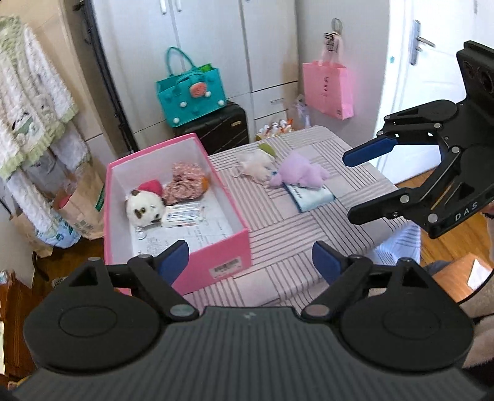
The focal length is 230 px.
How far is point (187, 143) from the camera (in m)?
0.480
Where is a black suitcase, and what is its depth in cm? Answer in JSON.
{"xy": [222, 130], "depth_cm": 105.9}
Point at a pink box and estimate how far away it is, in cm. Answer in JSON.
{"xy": [206, 267], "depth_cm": 29.9}
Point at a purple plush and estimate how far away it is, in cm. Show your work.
Location: (295, 170)
Edge pixels: (279, 167), (318, 188)
Apparent size = √((318 − 279)² + (188 − 167)²) = 44 px
True size ≈ 9.0 cm
Depth = focal length × true size / apparent size = 230 × 9.0 / 44 = 47.0 cm
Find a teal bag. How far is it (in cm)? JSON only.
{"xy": [194, 93], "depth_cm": 91.2}
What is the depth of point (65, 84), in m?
0.788
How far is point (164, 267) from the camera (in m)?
0.114
